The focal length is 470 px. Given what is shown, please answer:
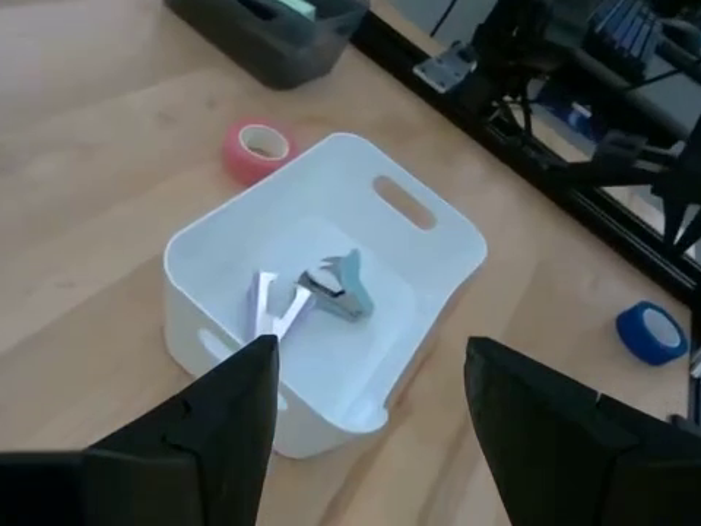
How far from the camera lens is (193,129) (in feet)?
1.32

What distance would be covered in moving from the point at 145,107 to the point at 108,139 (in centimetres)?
5.4

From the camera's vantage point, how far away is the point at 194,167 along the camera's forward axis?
1.236 ft

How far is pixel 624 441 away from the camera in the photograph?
62 mm

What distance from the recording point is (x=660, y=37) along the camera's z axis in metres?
1.08

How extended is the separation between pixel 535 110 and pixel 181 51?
1.682 ft

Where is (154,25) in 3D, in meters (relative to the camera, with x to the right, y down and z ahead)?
(-0.197, -0.238, 0.463)

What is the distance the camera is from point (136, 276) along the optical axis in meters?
0.30

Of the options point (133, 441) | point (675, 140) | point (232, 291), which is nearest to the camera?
point (133, 441)

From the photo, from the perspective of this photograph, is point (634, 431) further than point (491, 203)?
No

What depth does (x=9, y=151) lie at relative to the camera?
0.31m

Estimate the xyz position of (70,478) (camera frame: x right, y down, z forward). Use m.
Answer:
(-0.021, 0.017, 0.035)

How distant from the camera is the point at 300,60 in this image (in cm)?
46.9

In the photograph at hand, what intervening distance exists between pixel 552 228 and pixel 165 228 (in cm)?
42.6

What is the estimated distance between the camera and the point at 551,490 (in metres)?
0.07

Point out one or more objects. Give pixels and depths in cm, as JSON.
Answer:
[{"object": "small grey-metal staple remover", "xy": [339, 287], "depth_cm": 33.7}]

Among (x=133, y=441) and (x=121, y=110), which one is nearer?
(x=133, y=441)

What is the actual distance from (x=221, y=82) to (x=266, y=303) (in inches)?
10.33
